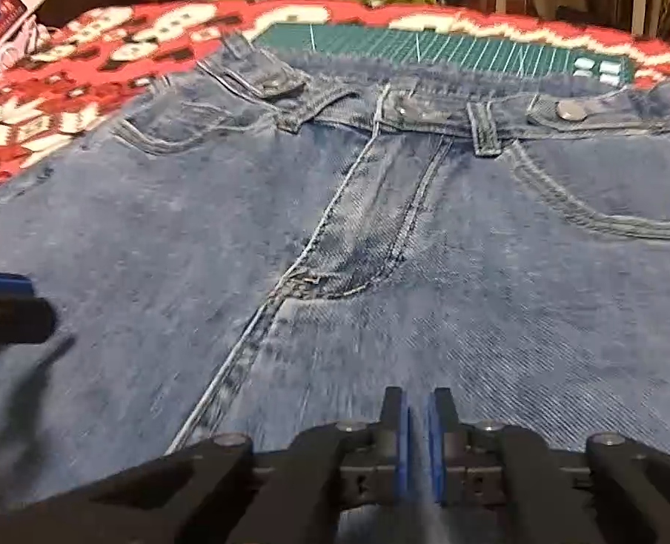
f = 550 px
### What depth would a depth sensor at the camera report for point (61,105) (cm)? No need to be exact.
41

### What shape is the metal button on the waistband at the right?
It is round.

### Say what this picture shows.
A pair of blue denim jeans lies spread out in front of a robot gripper with dark jaws.

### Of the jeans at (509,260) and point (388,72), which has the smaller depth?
jeans at (509,260)

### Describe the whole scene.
Blue denim jeans are laid out flat with the waistband toward the back, and a black gripper with blue inner edges reaches in from the bottom. Behind the jeans are a green mat with pale grid lines and a red patterned cloth. Another dark and blue object pokes in from the left edge.

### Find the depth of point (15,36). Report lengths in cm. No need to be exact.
135

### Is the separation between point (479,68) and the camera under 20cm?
No

